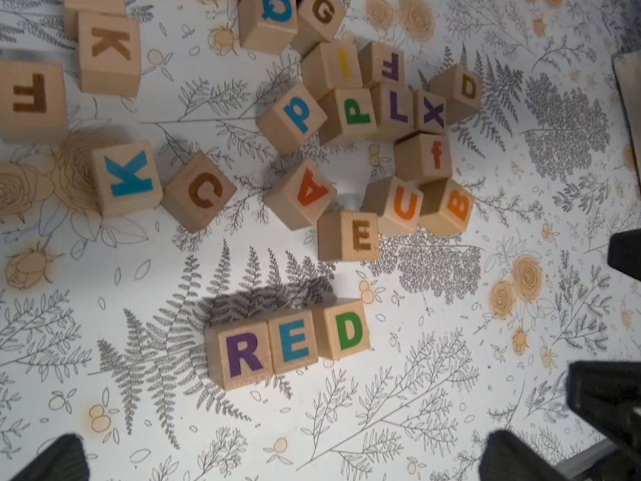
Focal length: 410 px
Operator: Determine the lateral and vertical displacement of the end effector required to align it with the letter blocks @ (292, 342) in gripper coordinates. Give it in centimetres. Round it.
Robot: The gripper should go 1 cm to the right and 8 cm down.
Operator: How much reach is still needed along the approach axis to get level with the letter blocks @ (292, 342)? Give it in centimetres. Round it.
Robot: The letter blocks @ (292, 342): 12 cm.
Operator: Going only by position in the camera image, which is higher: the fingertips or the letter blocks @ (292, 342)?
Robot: In the camera image, the letter blocks @ (292, 342) appears higher than the fingertips.
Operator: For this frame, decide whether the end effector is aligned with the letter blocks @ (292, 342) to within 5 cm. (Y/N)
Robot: N
